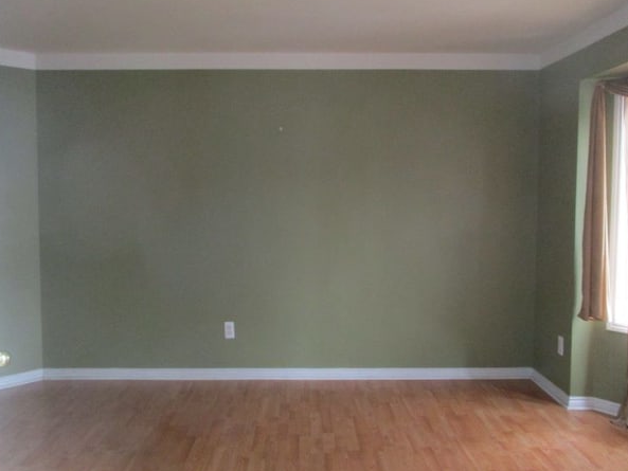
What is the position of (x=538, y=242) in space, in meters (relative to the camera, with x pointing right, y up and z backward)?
(1.69, -0.06, -4.01)

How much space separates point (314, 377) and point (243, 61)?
2.44 meters

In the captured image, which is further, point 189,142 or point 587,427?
point 189,142

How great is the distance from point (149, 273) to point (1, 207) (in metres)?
1.16

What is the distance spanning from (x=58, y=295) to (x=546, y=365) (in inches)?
145

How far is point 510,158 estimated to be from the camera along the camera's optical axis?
399 centimetres

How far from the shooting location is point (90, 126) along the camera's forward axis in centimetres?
395

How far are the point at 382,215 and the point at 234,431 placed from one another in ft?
6.07

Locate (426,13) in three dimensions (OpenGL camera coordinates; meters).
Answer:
(0.63, 1.26, -3.00)

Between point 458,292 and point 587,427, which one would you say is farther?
point 458,292

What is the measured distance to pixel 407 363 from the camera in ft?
13.4

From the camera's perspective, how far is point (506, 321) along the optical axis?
407 centimetres

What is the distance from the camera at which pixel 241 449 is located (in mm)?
2997

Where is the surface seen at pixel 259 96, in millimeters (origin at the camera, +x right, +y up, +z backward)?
(-404, 1037, -3943)

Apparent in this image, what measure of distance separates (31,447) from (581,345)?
3451mm

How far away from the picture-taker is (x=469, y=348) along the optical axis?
4.08m

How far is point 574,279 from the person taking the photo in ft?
11.5

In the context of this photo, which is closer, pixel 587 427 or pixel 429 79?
pixel 587 427

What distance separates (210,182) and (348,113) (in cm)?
116

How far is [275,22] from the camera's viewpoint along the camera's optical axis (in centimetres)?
315

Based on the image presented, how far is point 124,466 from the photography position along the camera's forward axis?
281 cm
